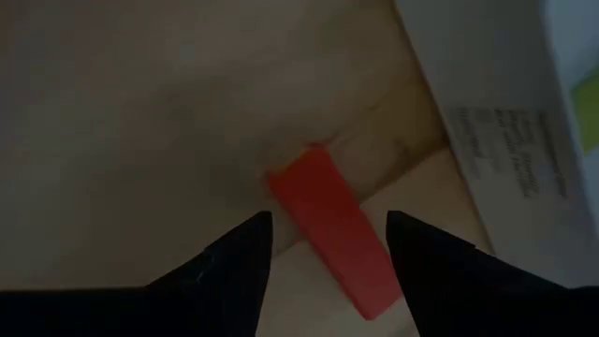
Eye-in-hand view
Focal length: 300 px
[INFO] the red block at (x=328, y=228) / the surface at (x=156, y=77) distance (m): 0.085
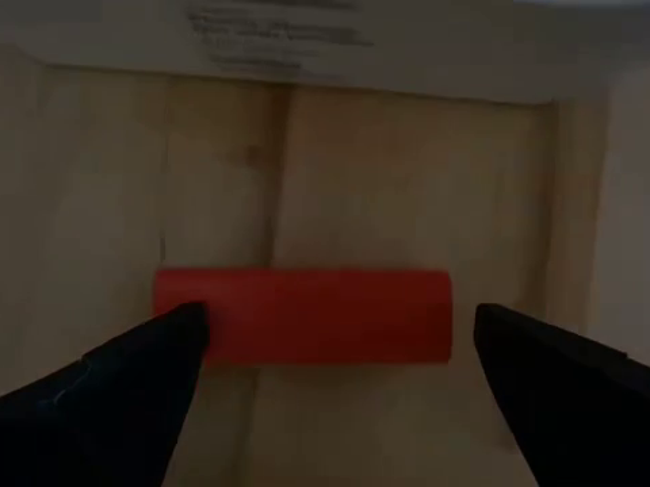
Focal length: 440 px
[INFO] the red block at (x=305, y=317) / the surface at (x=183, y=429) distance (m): 0.047
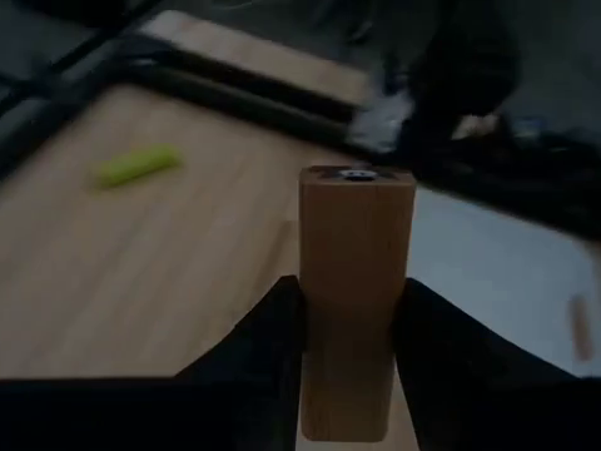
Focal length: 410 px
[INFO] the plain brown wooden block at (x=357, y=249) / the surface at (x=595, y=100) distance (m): 2.883
